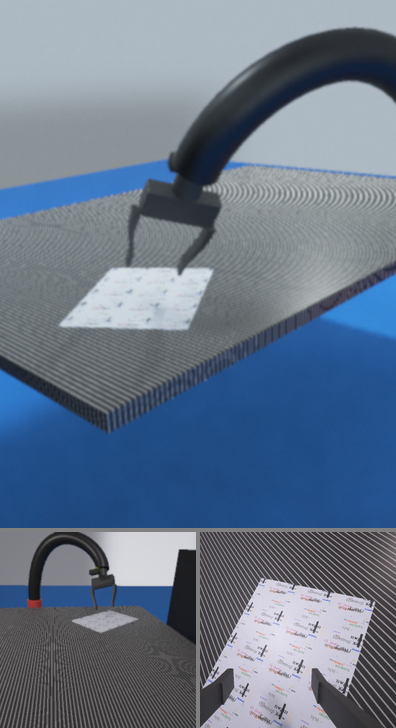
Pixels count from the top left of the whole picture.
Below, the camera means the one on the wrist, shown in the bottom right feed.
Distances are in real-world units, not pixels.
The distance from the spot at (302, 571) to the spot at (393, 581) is 15 centimetres.
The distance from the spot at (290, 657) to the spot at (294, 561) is 19 centimetres.
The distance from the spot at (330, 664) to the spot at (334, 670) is 1 centimetre.
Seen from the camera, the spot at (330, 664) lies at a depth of 21 centimetres.
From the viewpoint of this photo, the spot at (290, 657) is 22 centimetres away.
